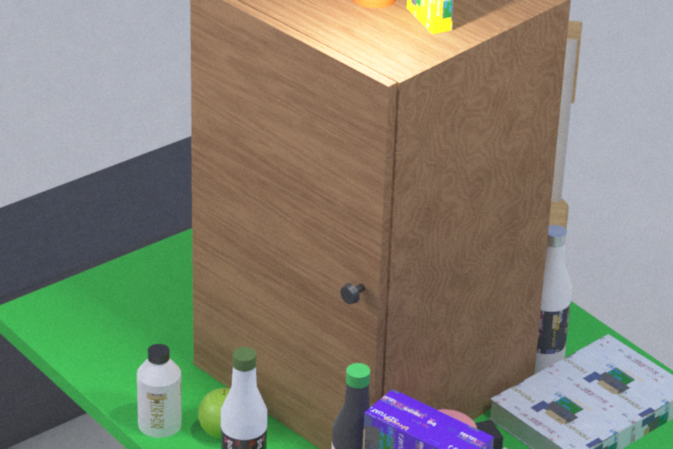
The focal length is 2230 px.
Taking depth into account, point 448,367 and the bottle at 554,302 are 0.2 m apart.
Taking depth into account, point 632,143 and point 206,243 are 2.6 m apart.
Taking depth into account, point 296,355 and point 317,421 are 0.1 m apart.
